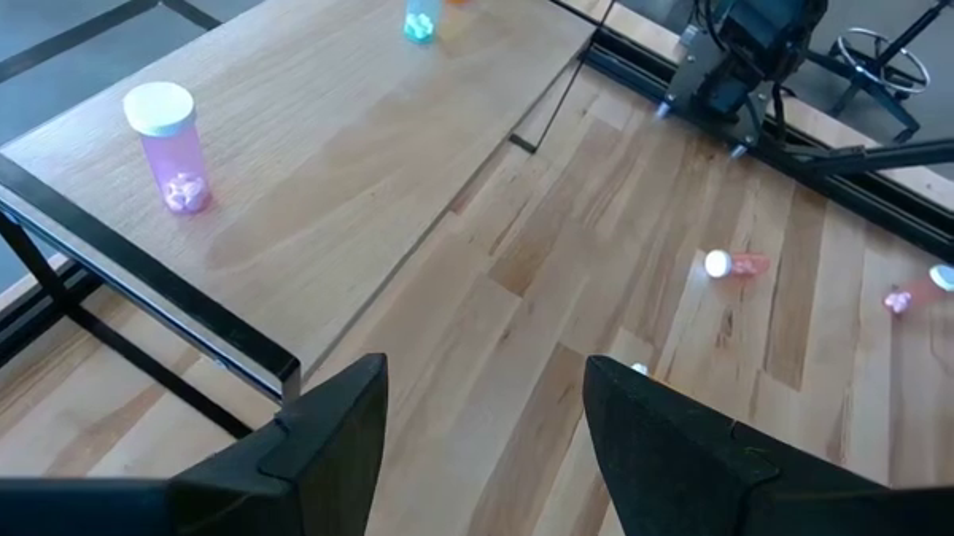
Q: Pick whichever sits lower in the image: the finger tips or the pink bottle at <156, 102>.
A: The finger tips are lower in the image.
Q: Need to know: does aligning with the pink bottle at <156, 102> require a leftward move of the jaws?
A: yes
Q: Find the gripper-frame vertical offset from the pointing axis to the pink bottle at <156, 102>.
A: You'd move 2.2 inches up.
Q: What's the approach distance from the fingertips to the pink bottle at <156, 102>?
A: About 5.0 inches along the axis.
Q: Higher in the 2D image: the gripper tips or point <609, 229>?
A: Point <609, 229> is higher in the 2D image.
